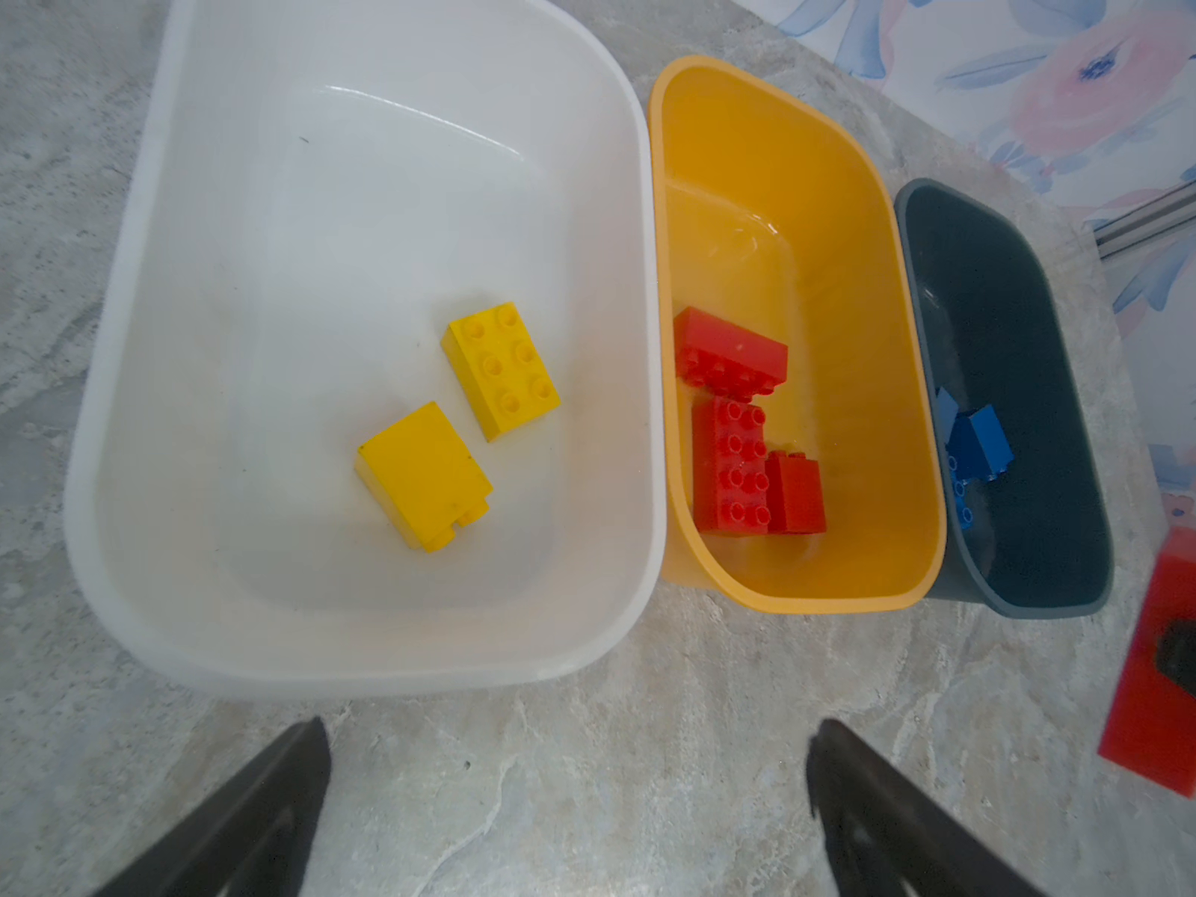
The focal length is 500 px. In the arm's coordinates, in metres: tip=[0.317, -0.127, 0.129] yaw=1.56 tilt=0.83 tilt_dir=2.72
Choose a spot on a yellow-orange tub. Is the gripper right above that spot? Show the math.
Yellow-orange tub: pixel (780, 250)
Going straight down, the gripper lands at: (486, 706)
Error right in the picture: about 0.201 m
Error up in the picture: about 0.235 m
Picture right, in the arm's axes = (cos(yaw), sin(yaw)) = (cos(1.56), sin(1.56)) = (0.011, 1.000)
Picture up, in the arm's axes = (-sin(yaw), cos(yaw)) = (-1.000, 0.011)
Move = error right * picture right + error up * picture up = 0.201 * (0.011, 1.000) + 0.235 * (-1.000, 0.011) = (-0.233, 0.204) m
New position = tip + move = (0.317, -0.127) + (-0.233, 0.204) = (0.084, 0.077) m
Distance to move = sqrt((-0.233)^2 + 0.204^2) = 0.310 m
Lined up (within 0.02 m)? 0.310 >= 0.02, so no
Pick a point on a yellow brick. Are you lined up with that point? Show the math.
Yellow brick: pixel (491, 350)
Going straight down, the gripper lands at: (486, 706)
Error right in the picture: about 0.008 m
Error up in the picture: about 0.122 m
Picture right, in the arm's axes = (cos(yaw), sin(yaw)) = (cos(1.56), sin(1.56)) = (0.011, 1.000)
Picture up, in the arm's axes = (-sin(yaw), cos(yaw)) = (-1.000, 0.011)
Move = error right * picture right + error up * picture up = 0.008 * (0.011, 1.000) + 0.122 * (-1.000, 0.011) = (-0.122, 0.009) m
New position = tip + move = (0.317, -0.127) + (-0.122, 0.009) = (0.195, -0.118) m
Distance to move = sqrt((-0.122)^2 + 0.009^2) = 0.122 m
Lined up (within 0.02 m)? 0.122 >= 0.02, so no
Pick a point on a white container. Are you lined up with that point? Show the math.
White container: pixel (392, 170)
Going straight down, the gripper lands at: (486, 706)
Error right in the picture: about -0.038 m
Error up in the picture: about 0.206 m
Picture right, in the arm's axes = (cos(yaw), sin(yaw)) = (cos(1.56), sin(1.56)) = (0.011, 1.000)
Picture up, in the arm's axes = (-sin(yaw), cos(yaw)) = (-1.000, 0.011)
Move = error right * picture right + error up * picture up = -0.038 * (0.011, 1.000) + 0.206 * (-1.000, 0.011) = (-0.206, -0.036) m
New position = tip + move = (0.317, -0.127) + (-0.206, -0.036) = (0.111, -0.163) m
Distance to move = sqrt((-0.206)^2 + (-0.036)^2) = 0.209 m
Lined up (within 0.02 m)? 0.209 >= 0.02, so no
